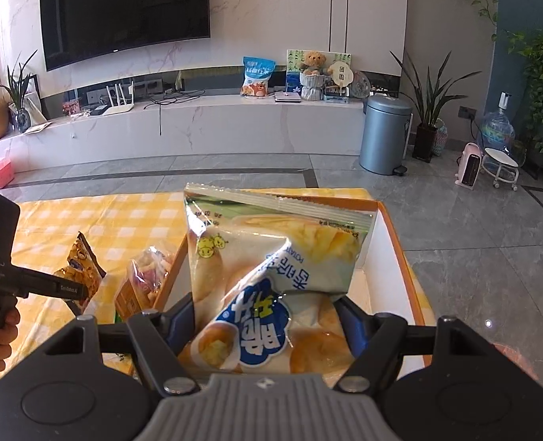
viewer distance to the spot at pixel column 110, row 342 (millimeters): 75
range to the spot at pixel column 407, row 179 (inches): 58.5
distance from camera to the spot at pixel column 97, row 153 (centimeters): 165.4
